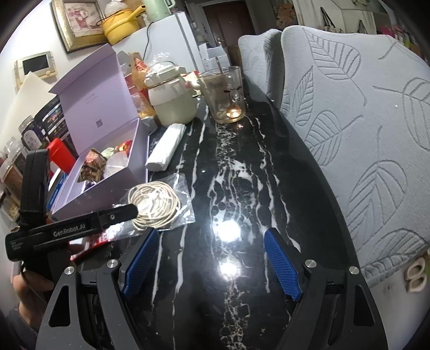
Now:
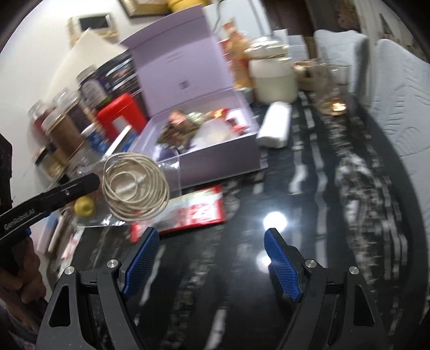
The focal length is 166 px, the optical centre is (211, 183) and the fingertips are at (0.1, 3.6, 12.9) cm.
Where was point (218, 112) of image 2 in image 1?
[122, 146]
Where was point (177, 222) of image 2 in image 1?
[89, 244]
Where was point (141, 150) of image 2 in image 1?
[69, 189]
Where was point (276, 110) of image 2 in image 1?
[168, 133]
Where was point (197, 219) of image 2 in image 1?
[101, 239]
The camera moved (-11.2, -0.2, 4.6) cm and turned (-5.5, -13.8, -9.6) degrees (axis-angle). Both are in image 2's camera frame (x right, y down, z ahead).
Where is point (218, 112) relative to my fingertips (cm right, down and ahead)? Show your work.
Same point in image 1: (122, 146)
Lens distortion: too large to triangulate
Estimated depth ≈ 30.9 cm
Right of the camera ≈ 1.3 cm
Down from the camera ≈ -14.1 cm
From the fingertips = (right, down, depth) - fingertips = (1.3, -14.1, 30.9) - (0.1, 3.6, 12.9) = (1.2, -17.7, 18.0) cm
Between the fingers? no
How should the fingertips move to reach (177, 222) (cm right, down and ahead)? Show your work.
Same point in image 1: (89, 244)
Lens distortion: too large to triangulate
Estimated depth ≈ 20.1 cm
Right of the camera ≈ -4.3 cm
Down from the camera ≈ 4.9 cm
From the fingertips = (right, down, depth) - fingertips = (-4.3, 4.9, 20.1) - (0.1, 3.6, 12.9) = (-4.4, 1.3, 7.2) cm
Between the fingers? no
